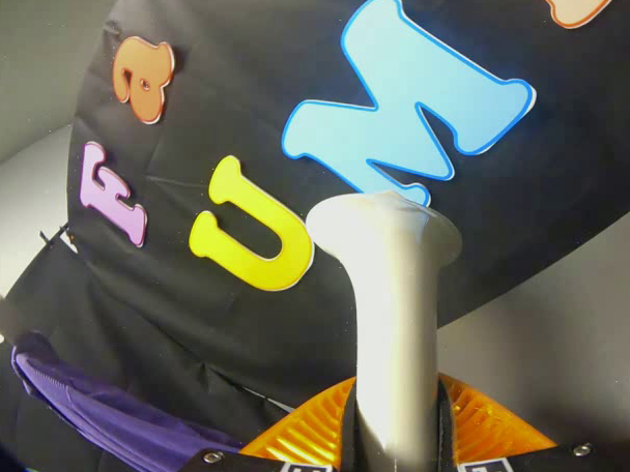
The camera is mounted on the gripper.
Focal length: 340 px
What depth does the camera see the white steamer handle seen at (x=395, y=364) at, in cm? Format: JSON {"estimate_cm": 11.0}
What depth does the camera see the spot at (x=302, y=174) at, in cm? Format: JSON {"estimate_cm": 61.2}
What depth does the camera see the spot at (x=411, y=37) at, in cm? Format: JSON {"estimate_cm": 39.3}
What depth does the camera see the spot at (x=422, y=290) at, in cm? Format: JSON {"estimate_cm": 13.1}
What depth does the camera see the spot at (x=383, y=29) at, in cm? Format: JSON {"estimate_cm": 40.1}
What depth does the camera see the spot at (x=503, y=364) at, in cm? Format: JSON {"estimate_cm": 20.0}
